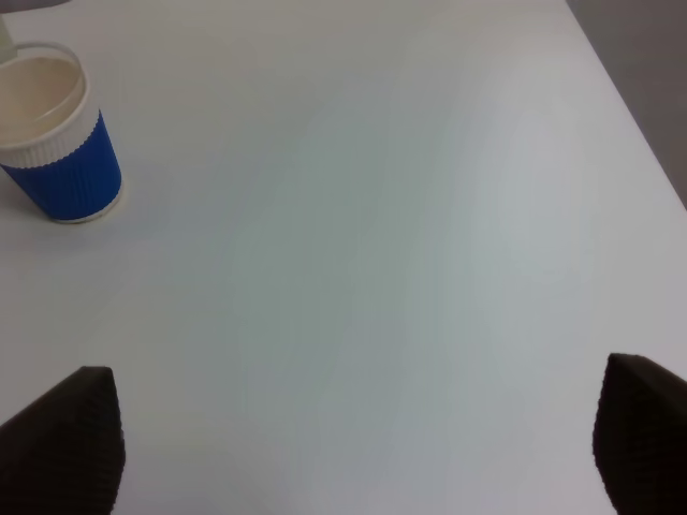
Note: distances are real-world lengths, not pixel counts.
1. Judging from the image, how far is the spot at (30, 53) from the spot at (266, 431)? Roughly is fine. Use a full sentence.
The straight-line distance between the spot at (30, 53) and the spot at (266, 431) is 0.28 metres.
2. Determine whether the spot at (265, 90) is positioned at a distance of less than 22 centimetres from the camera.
no
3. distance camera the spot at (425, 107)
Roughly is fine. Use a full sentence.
The depth of the spot at (425, 107) is 0.51 metres.
